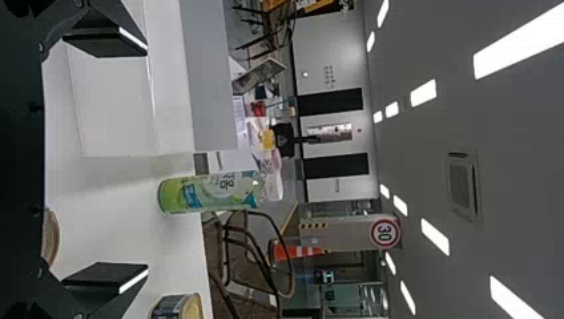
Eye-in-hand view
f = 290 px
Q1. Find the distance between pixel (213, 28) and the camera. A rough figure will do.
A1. 544 millimeters.

